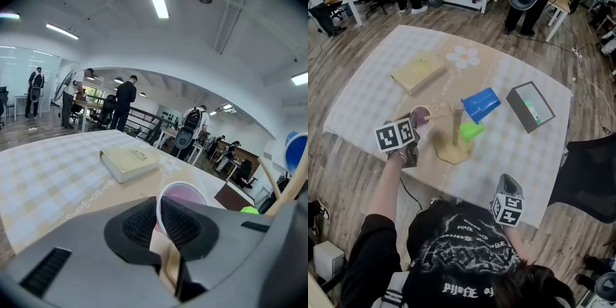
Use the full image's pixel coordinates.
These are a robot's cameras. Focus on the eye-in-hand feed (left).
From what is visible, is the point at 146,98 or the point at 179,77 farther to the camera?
the point at 146,98

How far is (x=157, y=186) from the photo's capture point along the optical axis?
34.0 cm

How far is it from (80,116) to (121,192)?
3748 mm

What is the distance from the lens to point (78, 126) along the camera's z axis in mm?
2431

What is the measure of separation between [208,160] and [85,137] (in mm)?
5213

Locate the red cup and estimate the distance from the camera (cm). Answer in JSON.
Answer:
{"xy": [181, 194], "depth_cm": 11.9}

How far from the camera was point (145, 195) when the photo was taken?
0.281 meters

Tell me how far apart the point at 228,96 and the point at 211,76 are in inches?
28.06

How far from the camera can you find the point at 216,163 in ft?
12.907

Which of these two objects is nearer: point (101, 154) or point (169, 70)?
point (101, 154)

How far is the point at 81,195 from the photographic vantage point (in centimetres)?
19.1

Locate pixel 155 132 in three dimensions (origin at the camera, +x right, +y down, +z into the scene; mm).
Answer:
(43, -656, 2667)

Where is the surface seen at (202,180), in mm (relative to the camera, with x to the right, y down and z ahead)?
(303, 166, 518)

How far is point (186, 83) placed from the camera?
6.881ft

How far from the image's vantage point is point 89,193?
0.205m

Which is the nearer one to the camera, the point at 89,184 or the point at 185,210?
the point at 185,210

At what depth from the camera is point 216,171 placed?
132.44 inches

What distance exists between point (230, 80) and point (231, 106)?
734mm
